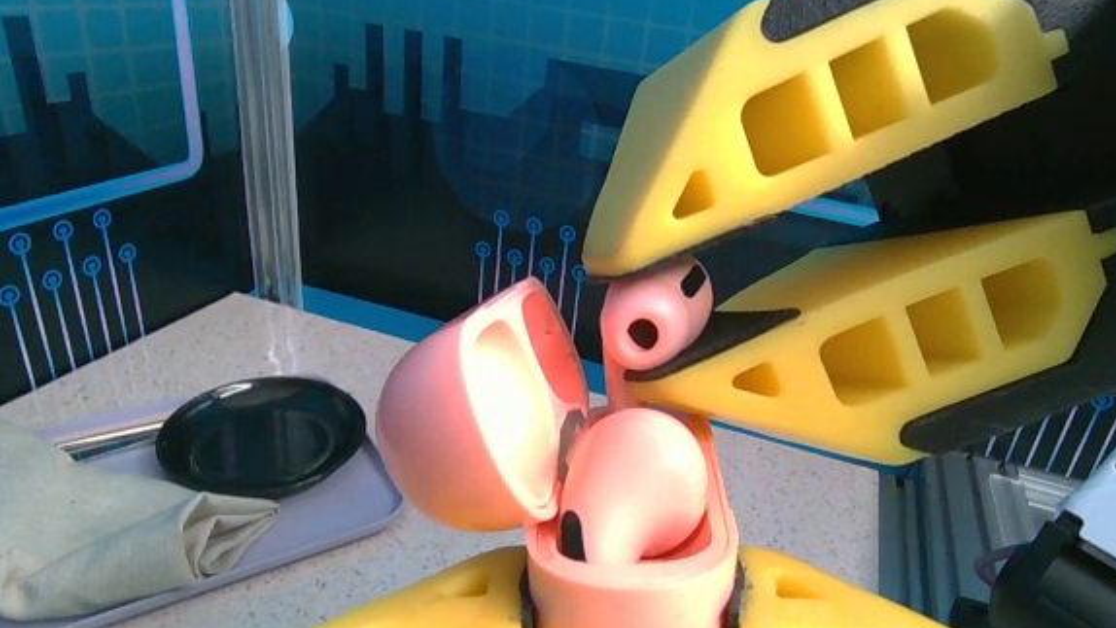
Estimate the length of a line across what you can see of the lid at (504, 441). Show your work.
Real size ~ 2.0 cm
Edges: (438, 331), (549, 516)
Size in pixels = sqrt((549 - 438)**2 + (516 - 331)**2) = 216 px
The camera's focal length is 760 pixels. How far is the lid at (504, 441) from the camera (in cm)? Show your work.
Depth = focal length * real size / size in pixels = 760 * 2.0 / 216 = 7.0 cm
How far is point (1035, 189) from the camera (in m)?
0.127
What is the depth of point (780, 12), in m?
0.093
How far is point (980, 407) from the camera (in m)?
0.102
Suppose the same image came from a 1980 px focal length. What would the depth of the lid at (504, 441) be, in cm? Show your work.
Depth = focal length * real size / size in pixels = 1980 * 2.0 / 216 = 18.3 cm
